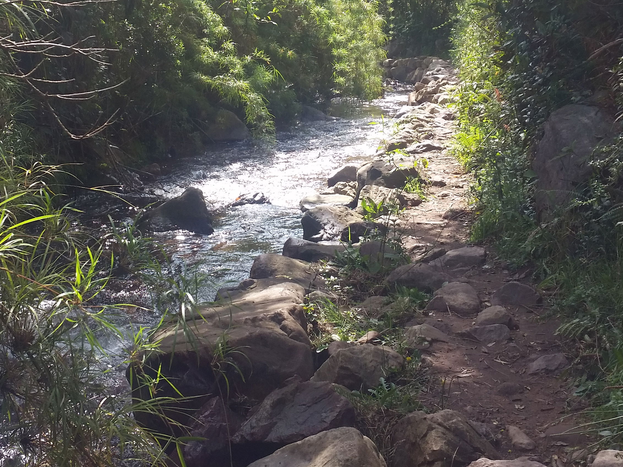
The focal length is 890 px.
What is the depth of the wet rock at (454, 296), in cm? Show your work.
Endpoints: (427, 303), (480, 309)
Actual size ≈ 32.3 cm
Apparent size = sqrt((480 - 427)^2 + (309 - 303)^2) = 53 px
Depth = focal length * actual size / apparent size = 890 * 32.3 / 53 = 542.4 cm
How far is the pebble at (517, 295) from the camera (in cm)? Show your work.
Endpoints: (493, 294), (542, 299)
Actual size ≈ 29.6 cm
Apparent size = sqrt((542 - 493)^2 + (299 - 294)^2) = 49 px
Depth = focal length * actual size / apparent size = 890 * 29.6 / 49 = 537.6 cm
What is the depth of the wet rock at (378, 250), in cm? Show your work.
Endpoints: (364, 233), (389, 268)
Actual size ≈ 30.0 cm
Apparent size = sqrt((389 - 364)^2 + (268 - 233)^2) = 43 px
Depth = focal length * actual size / apparent size = 890 * 30.0 / 43 = 620.9 cm
